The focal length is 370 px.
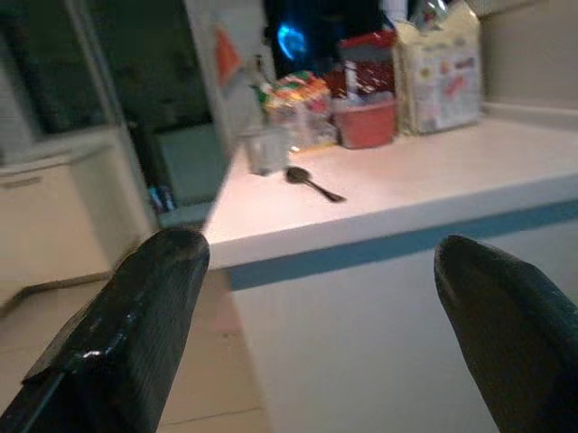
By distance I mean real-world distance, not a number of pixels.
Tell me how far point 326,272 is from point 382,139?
36.0 cm

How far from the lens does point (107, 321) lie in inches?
2.43

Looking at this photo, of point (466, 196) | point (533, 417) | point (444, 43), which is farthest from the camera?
point (444, 43)

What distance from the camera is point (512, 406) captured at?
7.0cm

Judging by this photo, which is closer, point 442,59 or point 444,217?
point 444,217

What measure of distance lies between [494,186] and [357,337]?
259mm

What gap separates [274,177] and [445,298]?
575mm

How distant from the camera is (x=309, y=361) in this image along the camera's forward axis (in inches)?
20.18

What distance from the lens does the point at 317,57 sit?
0.895m

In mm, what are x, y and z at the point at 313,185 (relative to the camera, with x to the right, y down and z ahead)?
(32, -47, 552)

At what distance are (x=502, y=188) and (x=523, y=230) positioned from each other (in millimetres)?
77

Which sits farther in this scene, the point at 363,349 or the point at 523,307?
the point at 363,349

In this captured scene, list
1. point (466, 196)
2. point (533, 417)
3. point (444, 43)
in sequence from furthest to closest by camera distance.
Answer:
point (444, 43), point (466, 196), point (533, 417)

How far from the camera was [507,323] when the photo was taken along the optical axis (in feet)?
0.232

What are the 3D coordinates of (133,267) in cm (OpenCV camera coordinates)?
(-3.2, 1.0, 7.4)

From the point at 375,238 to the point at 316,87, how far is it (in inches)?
18.30

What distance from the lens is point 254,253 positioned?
428 millimetres

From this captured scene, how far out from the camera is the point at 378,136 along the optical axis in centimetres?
71.0

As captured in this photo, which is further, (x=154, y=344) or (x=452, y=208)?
(x=452, y=208)

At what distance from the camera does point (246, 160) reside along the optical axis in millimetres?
843

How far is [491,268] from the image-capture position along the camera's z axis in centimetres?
7.8

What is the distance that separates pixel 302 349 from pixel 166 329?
460mm

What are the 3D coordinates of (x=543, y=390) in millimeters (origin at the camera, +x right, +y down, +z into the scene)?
(42, 29, 62)
